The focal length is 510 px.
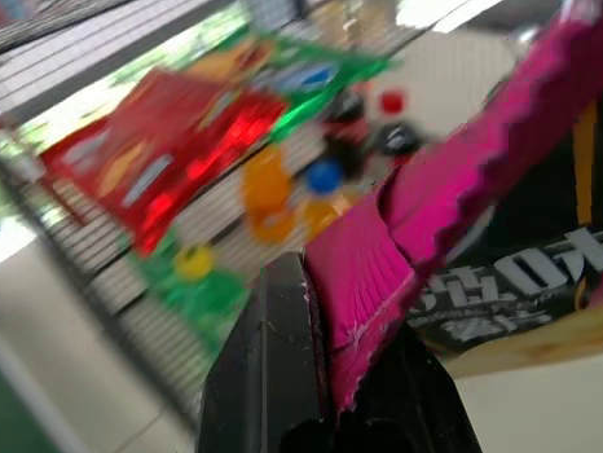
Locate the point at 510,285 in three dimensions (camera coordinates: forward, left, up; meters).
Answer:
(0.094, -0.037, -0.011)

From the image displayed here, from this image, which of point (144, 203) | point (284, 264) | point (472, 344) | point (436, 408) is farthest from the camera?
point (144, 203)

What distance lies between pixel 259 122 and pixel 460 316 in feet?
0.909

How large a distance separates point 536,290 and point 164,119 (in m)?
0.344

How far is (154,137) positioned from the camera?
1.234 feet

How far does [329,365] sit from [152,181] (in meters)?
0.298

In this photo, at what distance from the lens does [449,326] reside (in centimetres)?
10.5

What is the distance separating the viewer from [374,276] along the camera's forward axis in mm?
69

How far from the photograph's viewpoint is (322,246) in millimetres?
86

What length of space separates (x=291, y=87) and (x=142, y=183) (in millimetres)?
145

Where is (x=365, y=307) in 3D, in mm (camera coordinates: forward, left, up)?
(68, -8, -11)

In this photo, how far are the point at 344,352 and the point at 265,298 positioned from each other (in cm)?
1.5

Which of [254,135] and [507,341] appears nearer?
[507,341]

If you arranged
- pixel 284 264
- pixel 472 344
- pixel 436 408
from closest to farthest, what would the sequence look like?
pixel 436 408
pixel 284 264
pixel 472 344

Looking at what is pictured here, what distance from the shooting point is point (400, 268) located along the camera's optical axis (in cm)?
6.6

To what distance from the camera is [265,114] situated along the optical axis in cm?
36.2

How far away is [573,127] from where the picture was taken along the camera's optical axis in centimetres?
7.1

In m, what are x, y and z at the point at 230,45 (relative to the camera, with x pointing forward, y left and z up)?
(0.517, 0.072, 0.184)

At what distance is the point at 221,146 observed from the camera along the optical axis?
13.85 inches

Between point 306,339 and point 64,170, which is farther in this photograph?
point 64,170

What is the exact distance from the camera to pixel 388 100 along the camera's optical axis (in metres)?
0.516

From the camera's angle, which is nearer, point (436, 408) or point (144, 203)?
point (436, 408)

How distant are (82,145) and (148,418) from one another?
0.818ft
